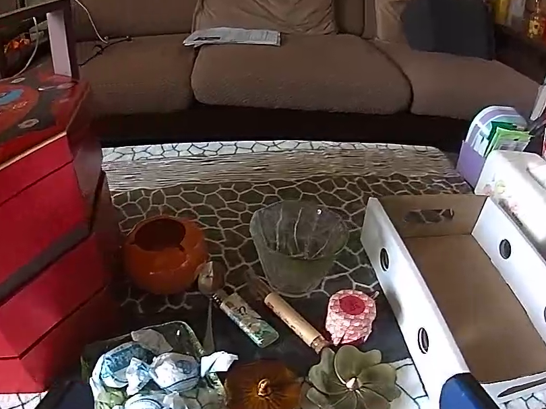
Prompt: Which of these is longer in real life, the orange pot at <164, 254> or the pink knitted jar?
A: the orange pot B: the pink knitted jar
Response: A

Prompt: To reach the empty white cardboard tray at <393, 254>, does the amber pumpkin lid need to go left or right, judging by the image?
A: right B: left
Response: A

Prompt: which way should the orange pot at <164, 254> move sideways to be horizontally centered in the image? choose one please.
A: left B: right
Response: B

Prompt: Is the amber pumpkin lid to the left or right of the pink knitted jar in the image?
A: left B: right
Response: A

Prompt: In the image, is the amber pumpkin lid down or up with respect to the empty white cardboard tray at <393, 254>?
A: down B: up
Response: A

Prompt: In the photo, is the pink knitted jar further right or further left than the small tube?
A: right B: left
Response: A

